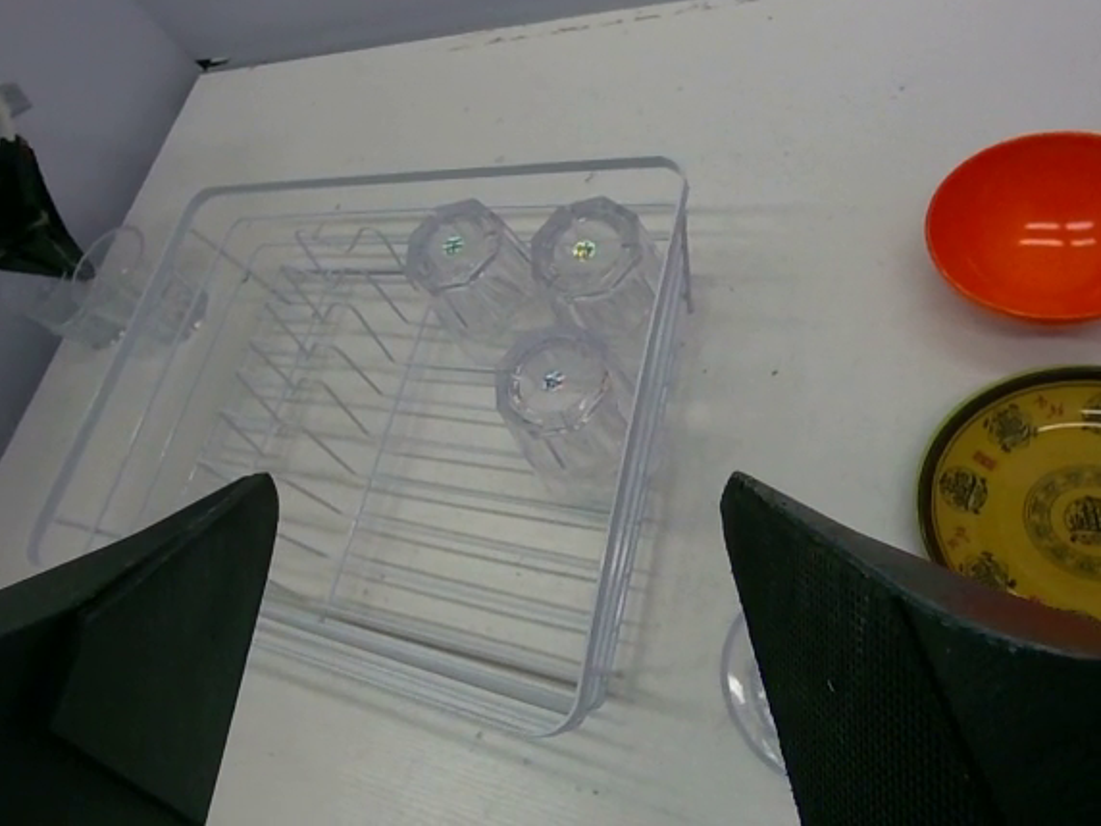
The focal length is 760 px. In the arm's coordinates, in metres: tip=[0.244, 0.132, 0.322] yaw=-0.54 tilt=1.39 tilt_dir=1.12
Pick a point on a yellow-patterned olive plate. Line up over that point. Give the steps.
Yellow-patterned olive plate: at (1009, 488)
Spot straight below the gripper: (742, 664)
Gap right in the image ≈ 0.141 m
Gap up in the image ≈ 0.072 m
Image right, in the arm's axes = (cos(yaw), sin(yaw)) = (cos(-0.54), sin(-0.54)) = (0.858, -0.514)
Image up, in the arm's axes = (-sin(yaw), cos(yaw)) = (0.514, 0.858)
Move = gap right × image right + gap up × image up = 0.141 × (0.858, -0.514) + 0.072 × (0.514, 0.858) = (0.158, -0.011) m
New position = tip + move = (0.244, 0.132) + (0.158, -0.011) = (0.402, 0.121) m
Distance to move = √(0.158² + (-0.011)²) = 0.158 m
Lined up before moving (within 0.02 m)? 0.158 ≥ 0.02, so no
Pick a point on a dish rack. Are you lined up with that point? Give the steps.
Dish rack: at (435, 580)
Spot straight below the gripper: (742, 664)
Gap right in the image ≈ -0.186 m
Gap up in the image ≈ 0.061 m
Image right, in the arm's axes = (cos(yaw), sin(yaw)) = (cos(-0.54), sin(-0.54)) = (0.858, -0.514)
Image up, in the arm's axes = (-sin(yaw), cos(yaw)) = (0.514, 0.858)
Move = gap right × image right + gap up × image up = -0.186 × (0.858, -0.514) + 0.061 × (0.514, 0.858) = (-0.128, 0.148) m
New position = tip + move = (0.244, 0.132) + (-0.128, 0.148) = (0.116, 0.280) m
Distance to move = √((-0.128)² + 0.148²) = 0.196 m
Lined up (within 0.02 m)? 0.196 ≥ 0.02, so no
